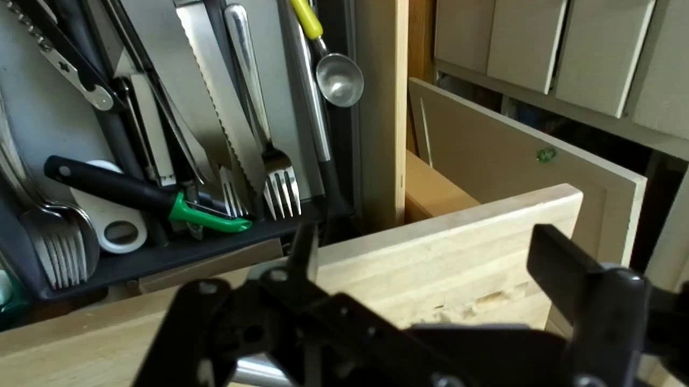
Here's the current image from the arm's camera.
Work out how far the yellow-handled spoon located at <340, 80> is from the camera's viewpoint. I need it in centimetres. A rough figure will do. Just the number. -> 37
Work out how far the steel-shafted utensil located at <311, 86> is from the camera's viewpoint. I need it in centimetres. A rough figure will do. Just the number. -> 37
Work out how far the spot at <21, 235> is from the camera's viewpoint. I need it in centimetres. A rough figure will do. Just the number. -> 36
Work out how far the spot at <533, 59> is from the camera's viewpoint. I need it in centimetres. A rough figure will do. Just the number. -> 82
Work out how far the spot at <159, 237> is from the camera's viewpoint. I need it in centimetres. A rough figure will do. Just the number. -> 42
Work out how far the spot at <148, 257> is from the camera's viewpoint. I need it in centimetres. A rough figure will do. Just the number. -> 42
